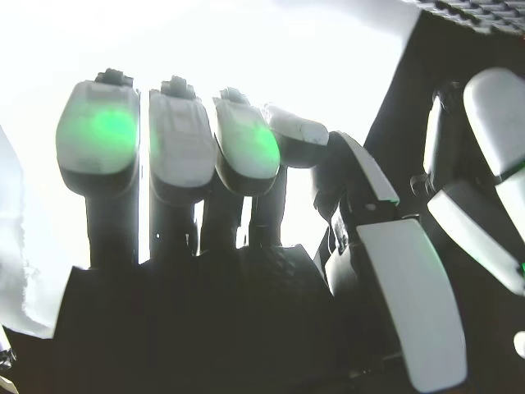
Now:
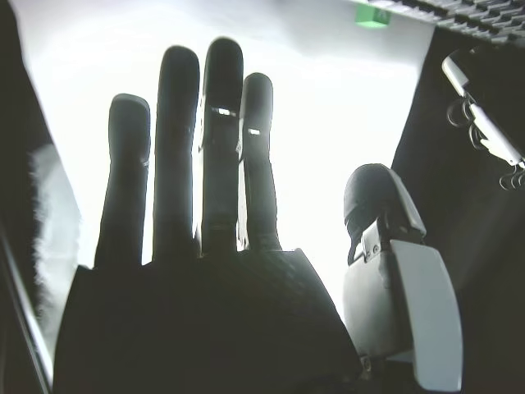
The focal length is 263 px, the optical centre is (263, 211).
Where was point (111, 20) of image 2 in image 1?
out of view
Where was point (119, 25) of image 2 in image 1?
out of view
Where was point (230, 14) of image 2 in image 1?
out of view
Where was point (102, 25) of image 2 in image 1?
out of view
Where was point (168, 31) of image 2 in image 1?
out of view
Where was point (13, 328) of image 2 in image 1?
out of view
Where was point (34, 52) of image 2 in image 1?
out of view
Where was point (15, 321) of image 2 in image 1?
out of view
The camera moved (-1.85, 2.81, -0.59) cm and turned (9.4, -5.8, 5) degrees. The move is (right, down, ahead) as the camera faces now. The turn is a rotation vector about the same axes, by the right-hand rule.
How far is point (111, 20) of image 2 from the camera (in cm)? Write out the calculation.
In image 1: out of view, so can't triangulate
Depth by eye ≈ 25.6 cm
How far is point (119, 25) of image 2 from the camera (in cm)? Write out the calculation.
In image 1: out of view, so can't triangulate
Depth by eye ≈ 26.0 cm
